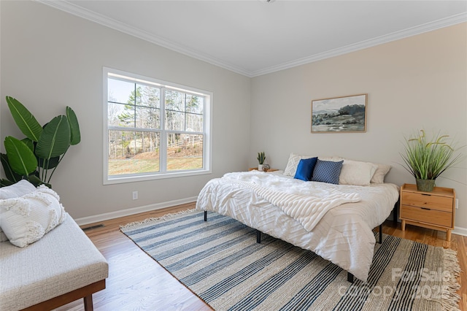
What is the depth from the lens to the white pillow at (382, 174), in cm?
315.4
